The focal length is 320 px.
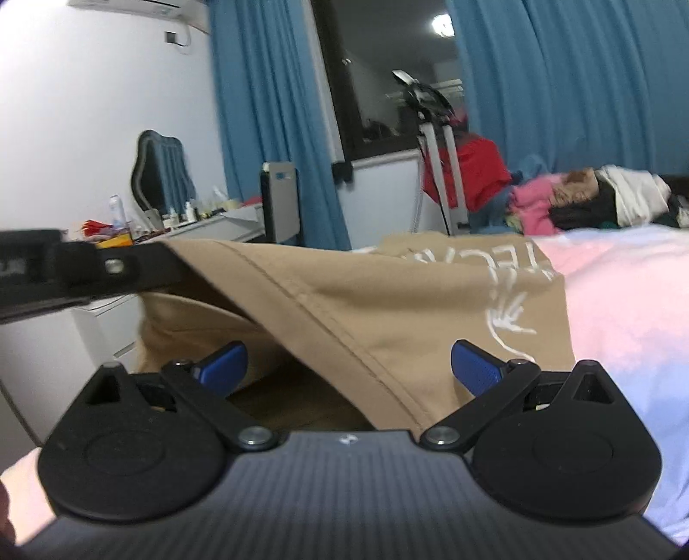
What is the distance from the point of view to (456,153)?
1103 millimetres

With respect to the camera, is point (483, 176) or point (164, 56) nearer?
point (483, 176)

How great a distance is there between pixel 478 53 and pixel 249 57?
4.269 ft

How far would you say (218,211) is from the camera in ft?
5.022

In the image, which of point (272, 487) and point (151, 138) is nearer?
point (272, 487)

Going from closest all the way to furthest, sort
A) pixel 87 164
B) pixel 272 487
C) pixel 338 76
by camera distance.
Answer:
pixel 272 487, pixel 87 164, pixel 338 76

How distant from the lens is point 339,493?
0.044 m

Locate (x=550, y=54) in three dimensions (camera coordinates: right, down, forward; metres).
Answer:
(0.932, -0.991, 1.007)

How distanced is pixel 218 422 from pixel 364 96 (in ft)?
6.242

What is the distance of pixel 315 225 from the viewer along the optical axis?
1.739 m

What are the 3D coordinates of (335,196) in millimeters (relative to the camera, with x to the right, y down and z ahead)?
(-80, -384, 1689)

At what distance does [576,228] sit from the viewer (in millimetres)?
896

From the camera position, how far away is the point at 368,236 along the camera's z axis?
176.3 centimetres

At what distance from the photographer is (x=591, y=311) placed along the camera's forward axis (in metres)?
0.259

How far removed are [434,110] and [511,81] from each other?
60.4 centimetres

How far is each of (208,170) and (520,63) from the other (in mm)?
1802

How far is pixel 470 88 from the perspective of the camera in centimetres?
120.3

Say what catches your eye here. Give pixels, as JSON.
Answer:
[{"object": "tan garment", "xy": [387, 310]}]
